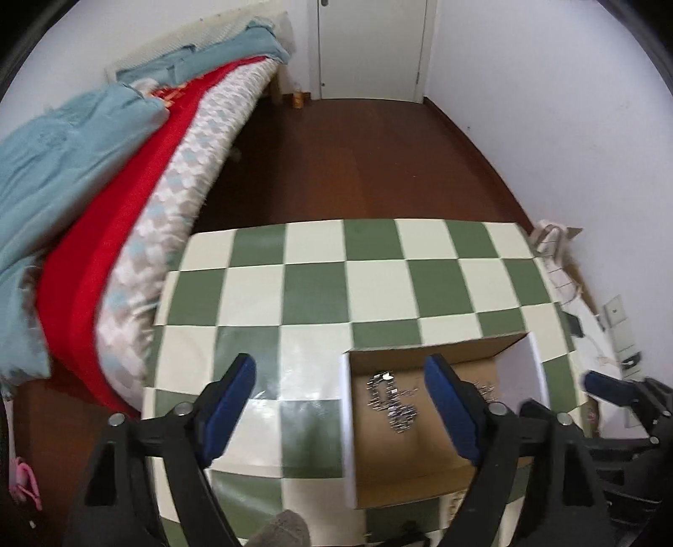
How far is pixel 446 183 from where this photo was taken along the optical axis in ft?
3.673

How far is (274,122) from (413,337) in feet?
5.764

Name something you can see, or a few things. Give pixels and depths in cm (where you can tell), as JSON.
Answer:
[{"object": "open white cardboard box", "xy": [347, 421], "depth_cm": 16.0}, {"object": "silver chain", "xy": [391, 402]}]

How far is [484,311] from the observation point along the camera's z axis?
0.282 m

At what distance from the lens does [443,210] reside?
3.330 ft

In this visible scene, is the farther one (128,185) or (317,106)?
(317,106)

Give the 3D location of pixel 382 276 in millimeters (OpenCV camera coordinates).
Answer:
(53, -11, 306)

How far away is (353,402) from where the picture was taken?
9.04 inches

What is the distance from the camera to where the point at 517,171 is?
0.926 m

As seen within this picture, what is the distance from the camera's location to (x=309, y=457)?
203 millimetres

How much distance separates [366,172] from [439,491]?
121.6cm

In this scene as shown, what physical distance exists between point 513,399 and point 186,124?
857 mm

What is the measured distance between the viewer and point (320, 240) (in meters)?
0.333

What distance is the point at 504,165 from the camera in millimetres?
1013

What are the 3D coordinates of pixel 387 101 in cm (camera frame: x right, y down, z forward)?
(40.7, -153.0, 172.7)

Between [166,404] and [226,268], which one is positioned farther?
[226,268]

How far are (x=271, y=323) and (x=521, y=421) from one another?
0.824ft

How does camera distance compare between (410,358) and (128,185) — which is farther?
(128,185)
